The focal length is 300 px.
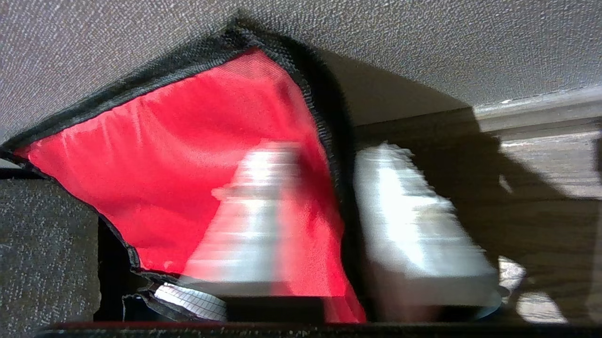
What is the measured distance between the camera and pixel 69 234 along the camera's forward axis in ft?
1.681

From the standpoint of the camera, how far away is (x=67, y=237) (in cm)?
51.0

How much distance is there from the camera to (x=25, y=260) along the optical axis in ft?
1.532

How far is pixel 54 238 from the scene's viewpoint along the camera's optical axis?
49.6cm

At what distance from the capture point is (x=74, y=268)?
1.683 ft

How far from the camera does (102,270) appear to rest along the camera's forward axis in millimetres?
547

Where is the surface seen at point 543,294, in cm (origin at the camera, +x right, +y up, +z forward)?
(19.6, -9.9, 24.3)

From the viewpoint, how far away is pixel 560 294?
23.8 centimetres

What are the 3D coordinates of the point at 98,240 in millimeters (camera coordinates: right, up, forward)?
(-368, -124, 545)

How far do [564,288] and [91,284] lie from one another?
0.657 metres

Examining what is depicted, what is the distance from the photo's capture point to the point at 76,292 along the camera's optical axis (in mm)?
513

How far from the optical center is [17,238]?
1.515ft

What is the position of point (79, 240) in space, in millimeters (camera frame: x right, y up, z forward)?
(-385, -119, 522)
